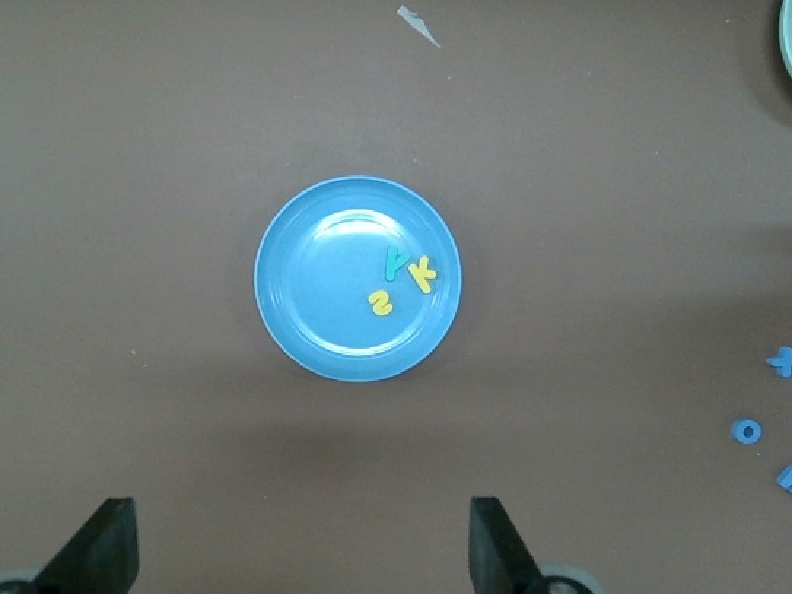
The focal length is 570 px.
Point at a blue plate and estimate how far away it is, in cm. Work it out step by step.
Pixel: (353, 302)
Edges: (254, 279), (460, 279)
Size in pixels = 460 − 254 = 206 px
Real size ≈ 19.7 cm
Distance from the camera = focal length × real size ÷ size in pixels = 570 × 19.7 ÷ 206 = 54.5 cm
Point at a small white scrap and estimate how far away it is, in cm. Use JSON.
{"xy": [412, 18], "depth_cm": 54.5}
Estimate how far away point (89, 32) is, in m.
0.552
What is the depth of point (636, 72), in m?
0.544
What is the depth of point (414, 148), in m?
0.554
